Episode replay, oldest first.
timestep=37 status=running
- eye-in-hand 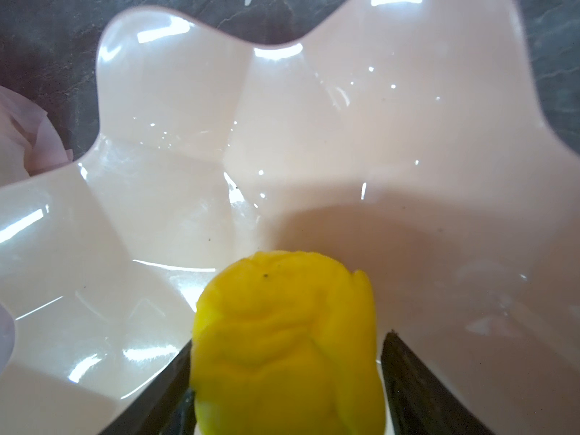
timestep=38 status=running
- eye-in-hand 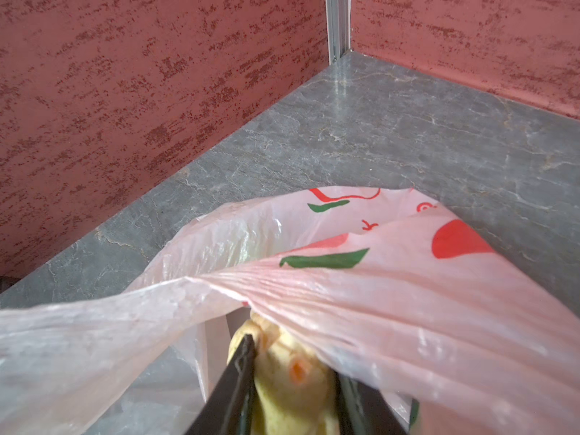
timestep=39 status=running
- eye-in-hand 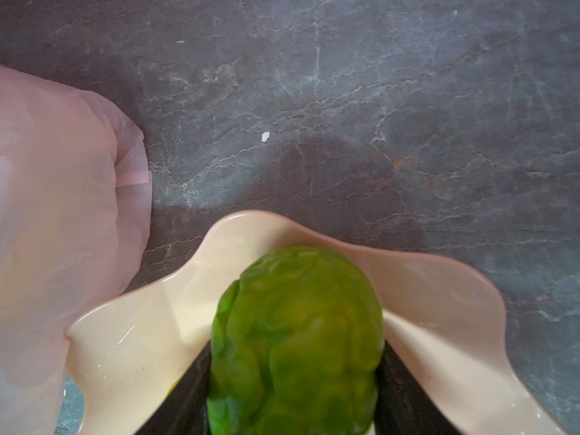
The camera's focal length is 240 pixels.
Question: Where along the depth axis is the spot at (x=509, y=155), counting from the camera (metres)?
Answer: 0.157 meters

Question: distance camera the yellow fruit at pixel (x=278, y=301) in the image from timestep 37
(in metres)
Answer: 0.076 meters

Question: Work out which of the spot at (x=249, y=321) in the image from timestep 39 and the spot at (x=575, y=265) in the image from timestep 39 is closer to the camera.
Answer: the spot at (x=249, y=321) in the image from timestep 39

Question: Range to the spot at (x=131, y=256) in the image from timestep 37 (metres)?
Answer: 0.123 meters

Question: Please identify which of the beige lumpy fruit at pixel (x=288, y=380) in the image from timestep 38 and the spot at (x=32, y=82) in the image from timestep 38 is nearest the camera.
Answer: the beige lumpy fruit at pixel (x=288, y=380) in the image from timestep 38

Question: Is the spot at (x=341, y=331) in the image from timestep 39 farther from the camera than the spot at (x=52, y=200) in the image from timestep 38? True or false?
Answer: false

